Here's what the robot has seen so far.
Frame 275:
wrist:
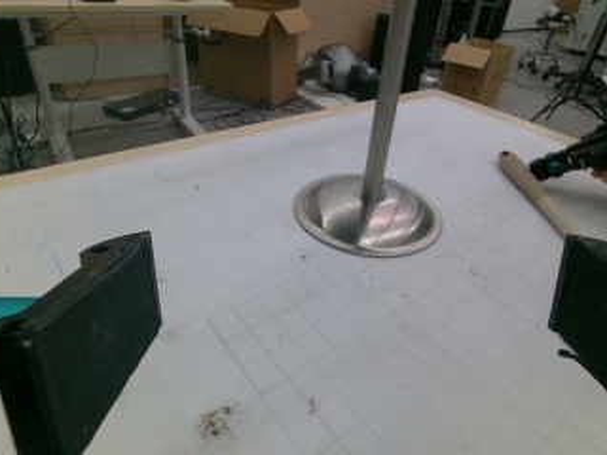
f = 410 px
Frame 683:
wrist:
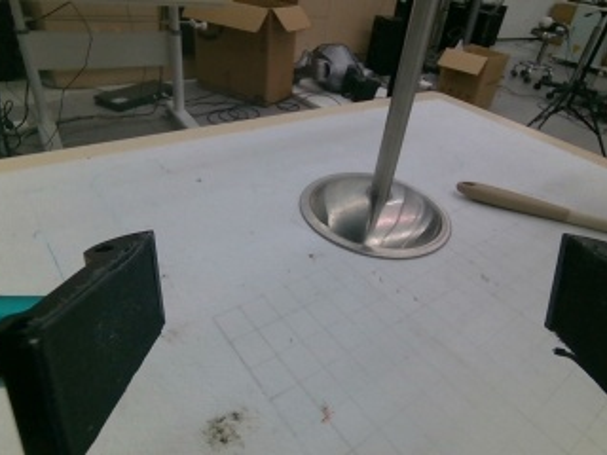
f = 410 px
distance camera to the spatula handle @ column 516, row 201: 43.2 centimetres
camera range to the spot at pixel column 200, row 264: 32.1 centimetres
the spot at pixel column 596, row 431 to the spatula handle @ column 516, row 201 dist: 25.1 centimetres
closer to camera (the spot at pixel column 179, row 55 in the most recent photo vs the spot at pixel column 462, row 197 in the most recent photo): The spot at pixel column 462, row 197 in the most recent photo
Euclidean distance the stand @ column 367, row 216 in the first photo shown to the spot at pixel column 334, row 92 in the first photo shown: 235.6 centimetres
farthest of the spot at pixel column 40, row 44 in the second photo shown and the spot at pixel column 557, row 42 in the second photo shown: The spot at pixel column 557, row 42 in the second photo shown
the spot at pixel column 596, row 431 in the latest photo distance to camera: 23.7 centimetres
